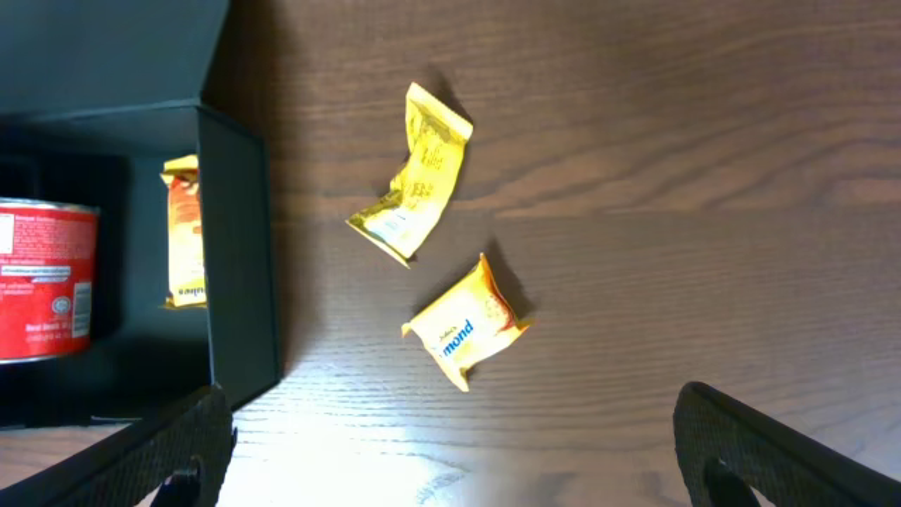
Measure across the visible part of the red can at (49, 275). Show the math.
True span ≈ 9.7 cm
Edges: (49, 203), (49, 357)
Span in the image = 357 − 203 = 154 px
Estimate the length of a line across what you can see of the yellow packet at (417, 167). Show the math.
True span ≈ 10.4 cm
Edges: (381, 246), (446, 107)
Span in the image = √((446 − 381)² + (246 − 107)²) = 153 px
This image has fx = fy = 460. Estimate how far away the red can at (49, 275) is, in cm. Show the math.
Depth = focal length × true span / span in the image = 460 × 9.7 / 154 = 29.0 cm
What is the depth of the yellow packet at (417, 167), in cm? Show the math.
Depth = focal length × true span / span in the image = 460 × 10.4 / 153 = 31.3 cm
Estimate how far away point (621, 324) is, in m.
0.32
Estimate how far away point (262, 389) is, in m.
0.31
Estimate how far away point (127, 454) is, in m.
0.07
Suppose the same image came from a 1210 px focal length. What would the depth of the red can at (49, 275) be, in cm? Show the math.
Depth = focal length × true span / span in the image = 1210 × 9.7 / 154 = 76.2 cm
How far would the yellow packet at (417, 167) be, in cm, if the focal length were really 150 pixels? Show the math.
Depth = focal length × true span / span in the image = 150 × 10.4 / 153 = 10.2 cm
